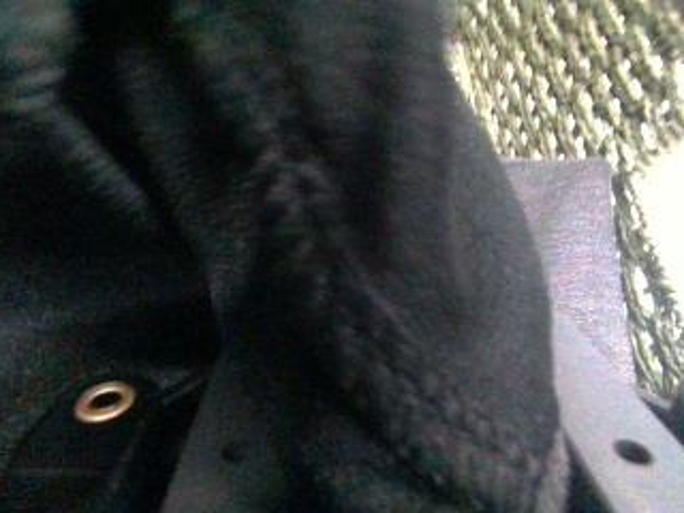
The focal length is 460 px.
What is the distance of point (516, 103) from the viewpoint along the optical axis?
220 millimetres

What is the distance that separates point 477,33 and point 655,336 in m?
0.177

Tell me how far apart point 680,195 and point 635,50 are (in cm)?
5.4

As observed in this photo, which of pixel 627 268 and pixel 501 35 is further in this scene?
pixel 501 35

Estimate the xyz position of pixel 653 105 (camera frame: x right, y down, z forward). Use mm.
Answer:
(103, -50, 152)

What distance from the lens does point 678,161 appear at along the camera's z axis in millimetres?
144

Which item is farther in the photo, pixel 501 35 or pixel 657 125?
pixel 501 35

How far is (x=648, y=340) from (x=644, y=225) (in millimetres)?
39

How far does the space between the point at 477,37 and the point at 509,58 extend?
0.108 feet

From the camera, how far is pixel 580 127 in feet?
0.602

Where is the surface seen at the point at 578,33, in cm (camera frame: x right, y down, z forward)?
(9.5, -9.0, 18.4)

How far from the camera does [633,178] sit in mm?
161

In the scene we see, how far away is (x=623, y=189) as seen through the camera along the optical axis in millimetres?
165

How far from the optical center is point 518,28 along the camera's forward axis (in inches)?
8.60

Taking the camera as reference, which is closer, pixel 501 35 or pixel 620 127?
pixel 620 127

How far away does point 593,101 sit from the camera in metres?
0.177

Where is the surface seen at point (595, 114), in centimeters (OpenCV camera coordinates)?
(9.7, -5.4, 17.6)

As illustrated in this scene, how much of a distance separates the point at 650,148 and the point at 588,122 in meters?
0.030

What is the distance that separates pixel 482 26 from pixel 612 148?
0.372ft

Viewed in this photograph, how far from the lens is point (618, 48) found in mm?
165

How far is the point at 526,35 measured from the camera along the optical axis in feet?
0.694
